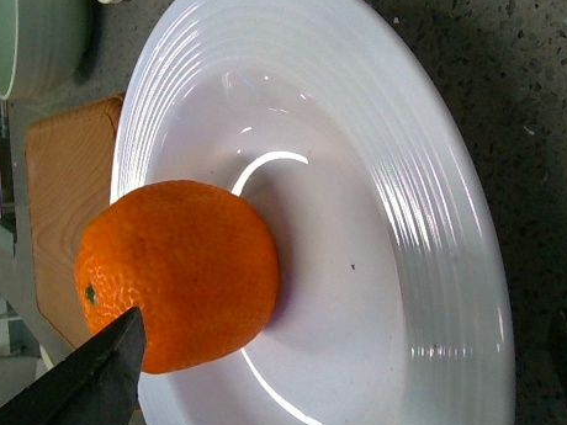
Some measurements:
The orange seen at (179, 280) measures 72 mm across.
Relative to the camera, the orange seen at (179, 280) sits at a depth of 158 mm.
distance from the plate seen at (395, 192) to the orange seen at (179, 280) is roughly 79 mm
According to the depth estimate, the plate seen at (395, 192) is 115 mm from the camera.
